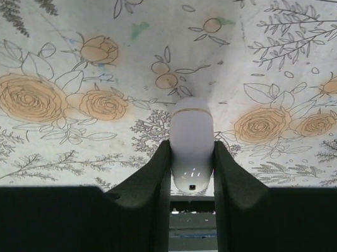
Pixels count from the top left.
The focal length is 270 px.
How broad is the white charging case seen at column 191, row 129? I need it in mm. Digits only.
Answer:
20
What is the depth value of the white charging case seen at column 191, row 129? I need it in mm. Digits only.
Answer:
126
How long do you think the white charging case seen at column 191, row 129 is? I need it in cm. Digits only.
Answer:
5.0
